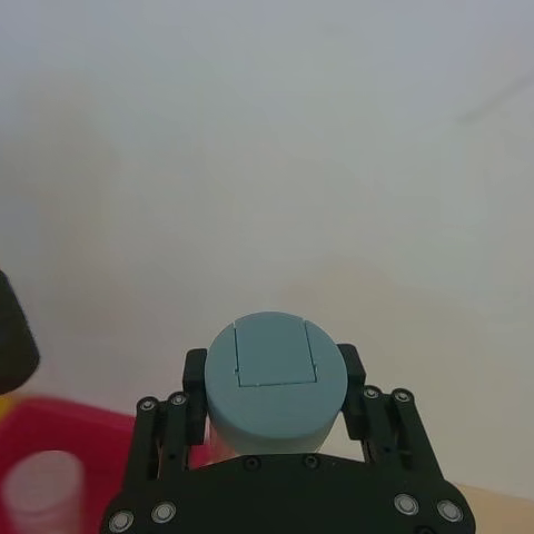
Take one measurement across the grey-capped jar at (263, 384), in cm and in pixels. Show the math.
Actual size ≈ 4.9 cm
Edges: (205, 389), (347, 377)
Size in the image = sqrt((347 - 205)^2 + (389 - 377)^2) = 143 px
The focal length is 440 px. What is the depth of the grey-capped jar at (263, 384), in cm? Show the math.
Depth = focal length * actual size / size in the image = 440 * 4.9 / 143 = 15.1 cm
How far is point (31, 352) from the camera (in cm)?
22.3
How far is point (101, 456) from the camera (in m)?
0.390
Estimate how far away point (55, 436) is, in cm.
39.4
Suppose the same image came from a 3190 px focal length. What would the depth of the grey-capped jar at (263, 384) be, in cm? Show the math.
Depth = focal length * actual size / size in the image = 3190 * 4.9 / 143 = 109.3 cm
